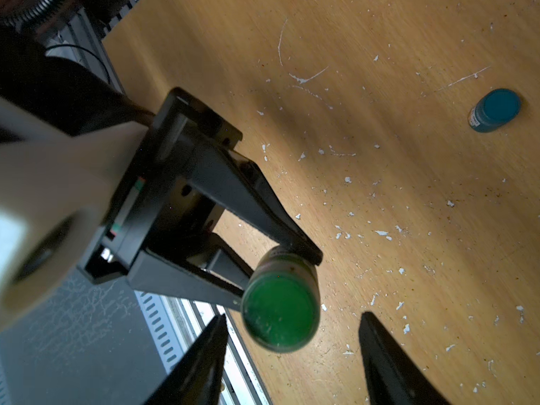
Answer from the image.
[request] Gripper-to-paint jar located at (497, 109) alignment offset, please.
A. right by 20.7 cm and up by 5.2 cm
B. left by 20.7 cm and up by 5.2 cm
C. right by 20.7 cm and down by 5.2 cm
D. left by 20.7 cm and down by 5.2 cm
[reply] A
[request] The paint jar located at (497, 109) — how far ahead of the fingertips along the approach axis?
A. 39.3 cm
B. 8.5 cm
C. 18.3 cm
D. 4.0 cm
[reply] C
